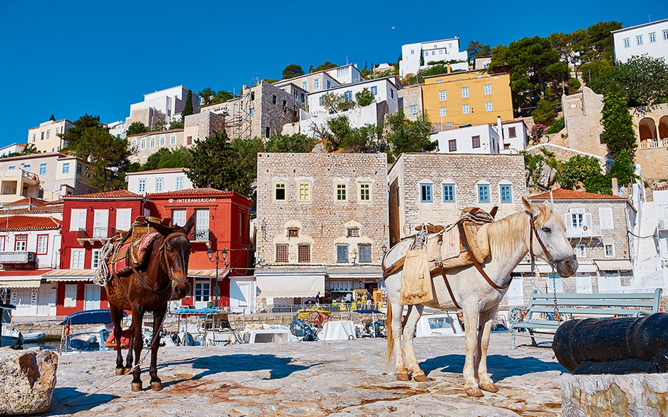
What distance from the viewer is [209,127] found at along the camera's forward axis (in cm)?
7481

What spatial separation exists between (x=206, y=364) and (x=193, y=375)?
119 cm

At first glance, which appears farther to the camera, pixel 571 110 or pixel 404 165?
pixel 571 110

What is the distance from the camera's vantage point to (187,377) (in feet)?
25.3

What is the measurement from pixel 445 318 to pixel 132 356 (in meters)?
17.6

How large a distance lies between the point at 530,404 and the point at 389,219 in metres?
37.6

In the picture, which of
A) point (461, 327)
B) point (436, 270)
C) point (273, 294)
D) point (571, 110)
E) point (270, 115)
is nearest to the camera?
point (436, 270)

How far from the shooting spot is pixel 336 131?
59719 millimetres

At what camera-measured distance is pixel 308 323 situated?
26.7m

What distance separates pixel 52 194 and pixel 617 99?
6558 centimetres

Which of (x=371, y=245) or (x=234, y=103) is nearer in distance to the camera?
(x=371, y=245)

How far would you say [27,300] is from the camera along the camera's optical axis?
39031 mm

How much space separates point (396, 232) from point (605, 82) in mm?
35545

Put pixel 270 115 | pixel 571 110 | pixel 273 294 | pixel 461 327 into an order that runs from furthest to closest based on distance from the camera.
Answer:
pixel 270 115 > pixel 571 110 > pixel 273 294 > pixel 461 327

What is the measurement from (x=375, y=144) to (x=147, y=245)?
52964 millimetres

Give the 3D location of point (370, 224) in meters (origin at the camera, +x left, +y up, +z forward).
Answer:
(-2.72, -1.19, 39.03)

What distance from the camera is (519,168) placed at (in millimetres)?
39031

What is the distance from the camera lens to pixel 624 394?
9.84 feet

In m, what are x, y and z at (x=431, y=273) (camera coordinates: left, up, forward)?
(-1.36, -0.90, 7.23)

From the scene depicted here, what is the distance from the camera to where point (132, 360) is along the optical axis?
7504 mm

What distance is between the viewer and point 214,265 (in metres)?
38.3

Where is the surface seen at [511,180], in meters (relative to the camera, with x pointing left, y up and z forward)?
(-13.23, 2.08, 38.81)
